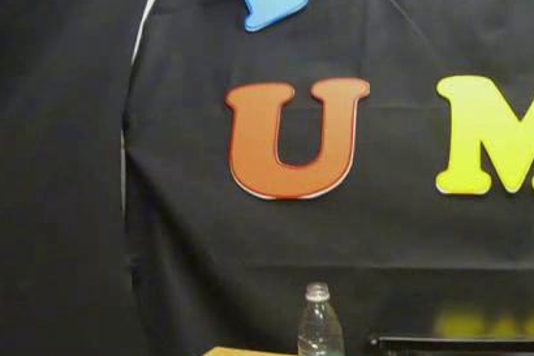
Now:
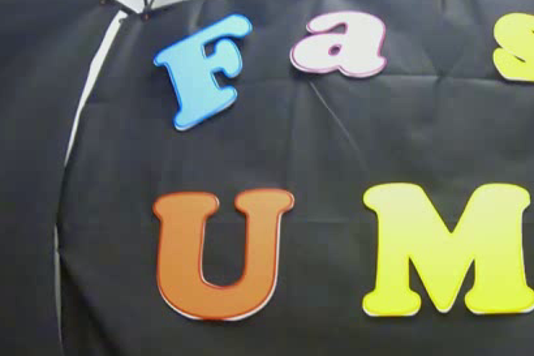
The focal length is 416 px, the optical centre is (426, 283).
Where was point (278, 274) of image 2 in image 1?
[354, 153]
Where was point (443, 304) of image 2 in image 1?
[512, 185]
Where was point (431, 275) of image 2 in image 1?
[501, 158]
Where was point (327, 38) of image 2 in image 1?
out of view
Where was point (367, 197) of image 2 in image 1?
[441, 86]
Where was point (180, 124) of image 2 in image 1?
[250, 26]
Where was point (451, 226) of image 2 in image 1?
[520, 115]
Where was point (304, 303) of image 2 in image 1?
[378, 181]
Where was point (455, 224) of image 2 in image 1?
[523, 114]
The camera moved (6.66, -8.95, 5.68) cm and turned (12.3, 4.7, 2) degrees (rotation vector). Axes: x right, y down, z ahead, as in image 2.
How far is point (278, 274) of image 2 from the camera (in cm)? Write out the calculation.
In image 1: (354, 153)
Lens distortion: too large to triangulate
Depth ≈ 77.1 cm
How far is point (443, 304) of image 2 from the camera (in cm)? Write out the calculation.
In image 1: (512, 185)
Lens distortion: too large to triangulate
Depth ≈ 79.3 cm
